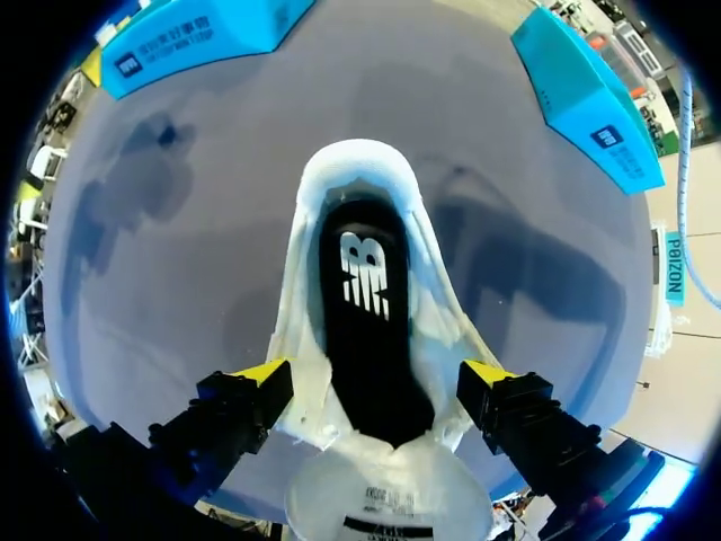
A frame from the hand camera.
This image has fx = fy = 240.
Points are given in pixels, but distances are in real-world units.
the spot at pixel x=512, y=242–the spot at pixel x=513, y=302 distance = 2.5 inches
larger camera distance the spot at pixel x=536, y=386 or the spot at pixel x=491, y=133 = The spot at pixel x=491, y=133
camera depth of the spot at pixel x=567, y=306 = 9.6 inches
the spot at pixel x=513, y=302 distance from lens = 8.8 inches
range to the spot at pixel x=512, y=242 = 8.8 inches
